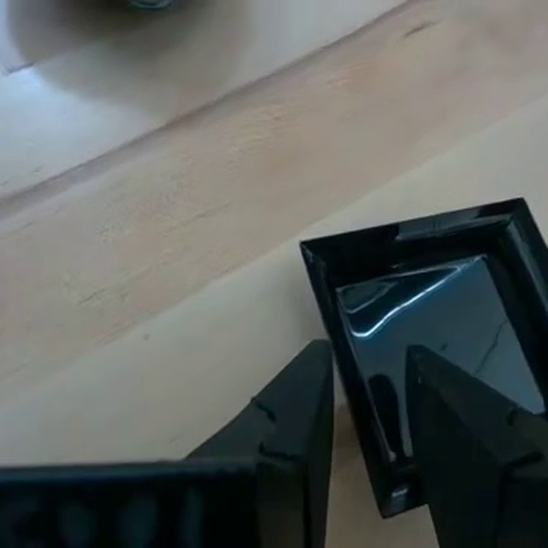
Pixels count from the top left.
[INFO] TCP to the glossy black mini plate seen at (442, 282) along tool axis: 24 millimeters
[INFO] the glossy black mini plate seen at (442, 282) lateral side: right
